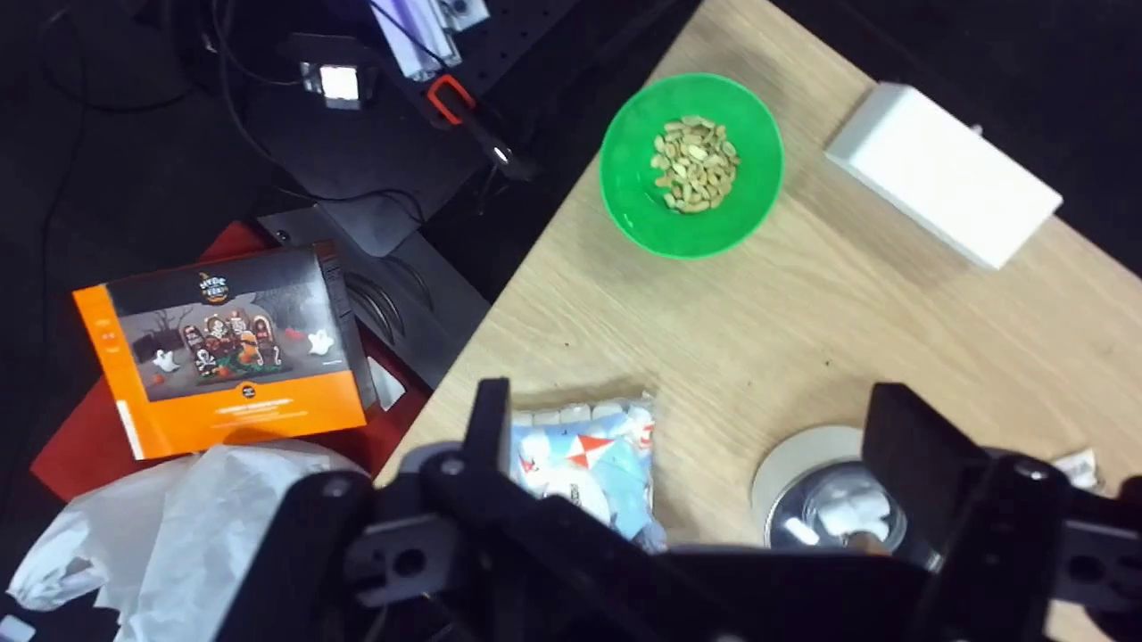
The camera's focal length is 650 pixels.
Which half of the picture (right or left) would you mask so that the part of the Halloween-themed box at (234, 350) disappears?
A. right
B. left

B.

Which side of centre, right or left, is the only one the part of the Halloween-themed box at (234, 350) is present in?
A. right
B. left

B.

